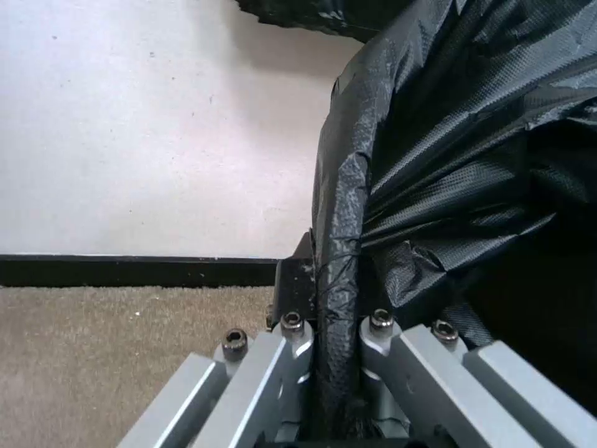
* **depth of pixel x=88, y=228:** 50 cm.
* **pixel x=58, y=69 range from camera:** 39 cm.
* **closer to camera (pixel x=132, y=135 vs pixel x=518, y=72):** Pixel x=518, y=72.
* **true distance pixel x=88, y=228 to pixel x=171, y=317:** 18 cm.
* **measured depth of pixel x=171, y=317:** 55 cm.
